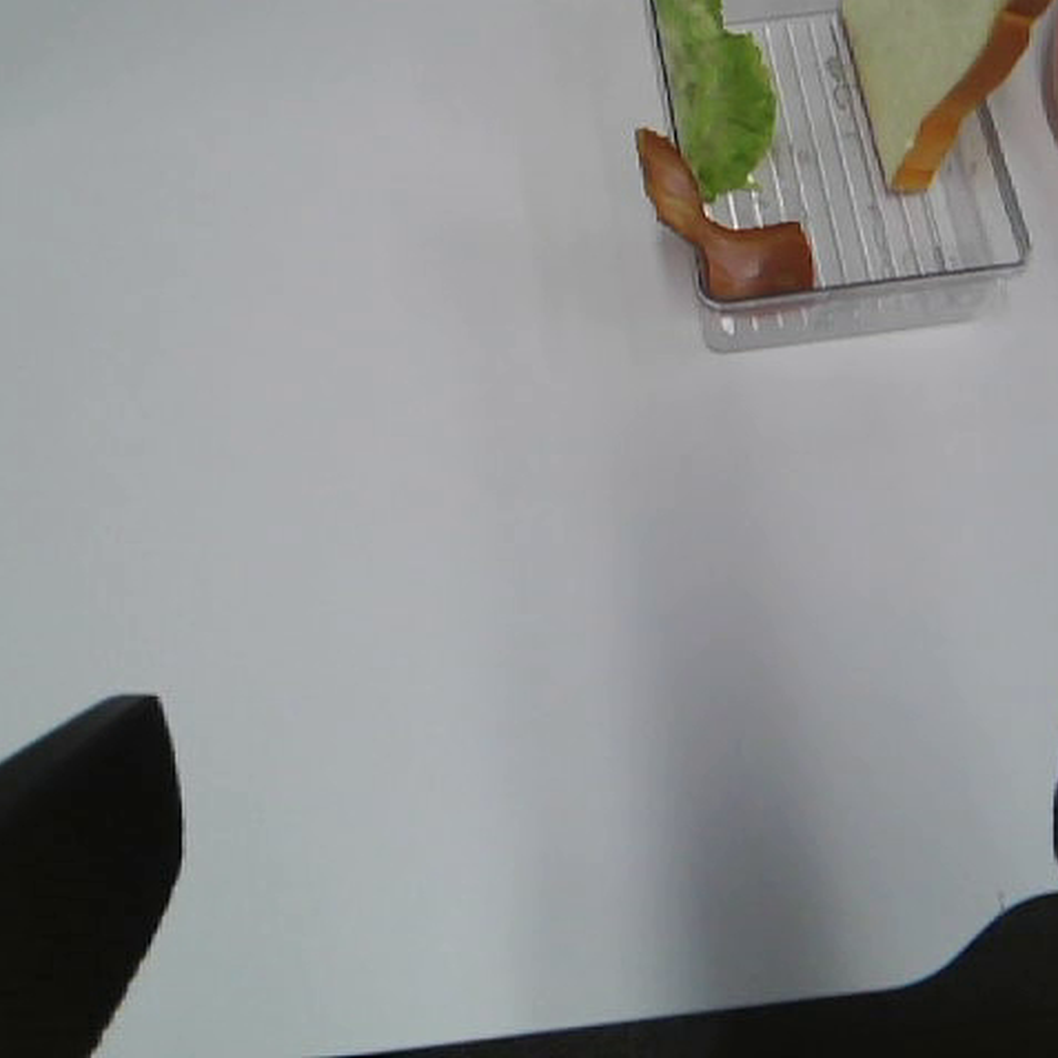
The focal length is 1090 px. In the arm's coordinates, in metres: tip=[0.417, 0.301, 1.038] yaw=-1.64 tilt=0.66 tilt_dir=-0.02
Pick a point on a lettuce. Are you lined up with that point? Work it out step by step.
Lettuce: pixel (715, 94)
Spot straight below the gripper: (624, 801)
Gap right in the picture ≈ 0.037 m
Gap up in the picture ≈ 0.303 m
Picture right, in the arm's axes = (cos(yaw), sin(yaw)) = (cos(-1.64), sin(-1.64)) = (-0.069, -0.998)
Picture up, in the arm's axes = (-sin(yaw), cos(yaw)) = (0.998, -0.069)
Move = gap right × picture right + gap up × picture up = 0.037 × (-0.069, -0.998) + 0.303 × (0.998, -0.069) = (0.300, -0.058) m
New position = tip + move = (0.417, 0.301) + (0.300, -0.058) = (0.717, 0.243) m
Distance to move = √(0.300² + (-0.058)²) = 0.306 m
Lined up (within 0.02 m)? 0.306 ≥ 0.02, so no
